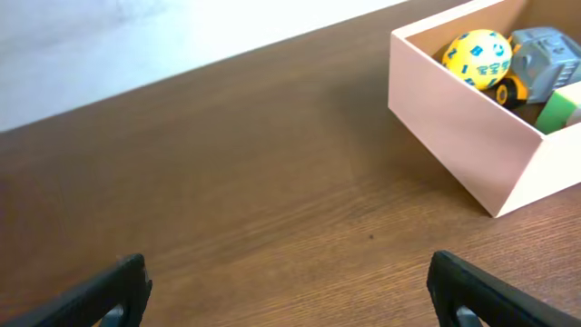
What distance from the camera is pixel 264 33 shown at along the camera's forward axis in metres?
0.566

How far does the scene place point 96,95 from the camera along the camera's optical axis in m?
0.578

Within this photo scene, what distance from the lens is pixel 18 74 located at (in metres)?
0.523

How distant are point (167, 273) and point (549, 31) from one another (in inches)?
18.44

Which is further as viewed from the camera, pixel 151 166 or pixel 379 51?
pixel 379 51

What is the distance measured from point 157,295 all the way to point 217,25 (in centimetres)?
45.8

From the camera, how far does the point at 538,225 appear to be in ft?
0.829

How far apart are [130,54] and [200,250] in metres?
0.424

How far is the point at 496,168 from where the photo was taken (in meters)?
0.239

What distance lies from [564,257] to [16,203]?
649mm

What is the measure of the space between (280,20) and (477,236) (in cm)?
48.6

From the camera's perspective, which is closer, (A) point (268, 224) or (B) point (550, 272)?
(B) point (550, 272)

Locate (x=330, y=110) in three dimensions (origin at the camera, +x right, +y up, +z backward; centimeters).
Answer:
(5.4, 7.5, -41.1)

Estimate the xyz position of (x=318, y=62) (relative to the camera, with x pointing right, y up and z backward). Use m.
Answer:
(0.044, 0.173, -0.499)

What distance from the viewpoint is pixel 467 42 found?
1.024 ft

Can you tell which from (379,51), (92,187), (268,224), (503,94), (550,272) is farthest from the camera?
(379,51)

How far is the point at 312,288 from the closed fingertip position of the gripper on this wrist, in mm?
182

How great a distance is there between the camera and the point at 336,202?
1.025ft

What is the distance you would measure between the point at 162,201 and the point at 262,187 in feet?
0.425

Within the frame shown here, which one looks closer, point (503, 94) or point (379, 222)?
point (379, 222)

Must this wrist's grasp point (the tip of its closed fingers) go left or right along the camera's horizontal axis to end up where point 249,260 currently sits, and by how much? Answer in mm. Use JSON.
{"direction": "left", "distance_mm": 41}

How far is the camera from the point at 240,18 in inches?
21.19

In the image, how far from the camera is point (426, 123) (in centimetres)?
31.6

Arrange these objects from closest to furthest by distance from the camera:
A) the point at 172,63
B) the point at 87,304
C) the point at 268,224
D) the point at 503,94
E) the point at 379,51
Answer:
the point at 87,304 < the point at 268,224 < the point at 503,94 < the point at 379,51 < the point at 172,63

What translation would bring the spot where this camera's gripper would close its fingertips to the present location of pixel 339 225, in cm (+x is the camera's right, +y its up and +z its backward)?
(4.8, -2.7, -19.8)

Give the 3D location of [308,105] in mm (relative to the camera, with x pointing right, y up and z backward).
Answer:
(23, 85, -427)

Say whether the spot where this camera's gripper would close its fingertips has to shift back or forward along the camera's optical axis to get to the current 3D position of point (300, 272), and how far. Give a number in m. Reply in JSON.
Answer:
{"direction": "forward", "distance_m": 0.175}
